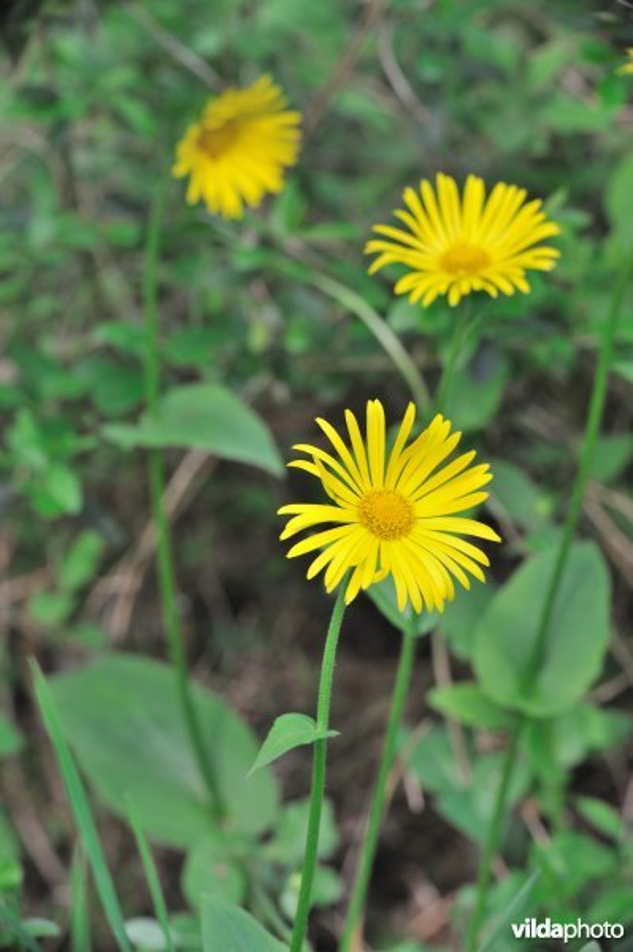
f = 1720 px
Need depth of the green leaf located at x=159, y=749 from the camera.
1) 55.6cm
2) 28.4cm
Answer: 1
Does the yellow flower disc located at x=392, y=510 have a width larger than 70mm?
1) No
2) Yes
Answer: 1
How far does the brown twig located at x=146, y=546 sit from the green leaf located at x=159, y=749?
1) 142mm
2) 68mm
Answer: 2
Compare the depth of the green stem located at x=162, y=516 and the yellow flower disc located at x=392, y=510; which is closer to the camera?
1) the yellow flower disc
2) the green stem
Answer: 1
